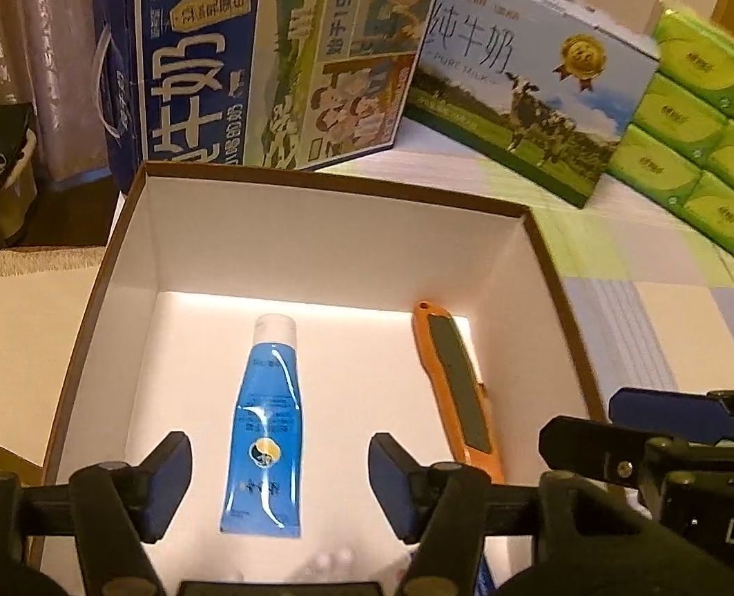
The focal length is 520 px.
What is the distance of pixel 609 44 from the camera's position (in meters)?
0.419

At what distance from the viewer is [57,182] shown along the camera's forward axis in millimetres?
1404

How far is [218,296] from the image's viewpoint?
0.362 meters

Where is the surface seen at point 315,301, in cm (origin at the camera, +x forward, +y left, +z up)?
(37.4, 3.7, -0.2)

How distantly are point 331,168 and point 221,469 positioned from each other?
311 millimetres

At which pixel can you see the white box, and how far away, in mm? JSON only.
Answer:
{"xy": [336, 238], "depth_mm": 329}

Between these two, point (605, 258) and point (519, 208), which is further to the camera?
point (605, 258)

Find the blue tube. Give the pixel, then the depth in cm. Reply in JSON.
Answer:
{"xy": [265, 431], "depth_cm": 29.4}

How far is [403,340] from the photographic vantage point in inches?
14.83

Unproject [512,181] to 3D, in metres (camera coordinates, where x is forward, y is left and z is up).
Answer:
(0.554, -0.165, 0.129)

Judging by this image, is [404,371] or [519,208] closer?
[519,208]

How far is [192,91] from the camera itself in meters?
0.326

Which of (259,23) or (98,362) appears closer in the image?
(98,362)

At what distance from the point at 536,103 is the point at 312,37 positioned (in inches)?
10.36

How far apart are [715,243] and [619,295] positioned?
0.282 metres

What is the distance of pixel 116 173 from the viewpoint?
1.281ft

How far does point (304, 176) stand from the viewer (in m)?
0.294

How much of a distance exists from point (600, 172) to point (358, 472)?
0.414 meters

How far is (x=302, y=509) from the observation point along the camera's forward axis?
0.282 metres
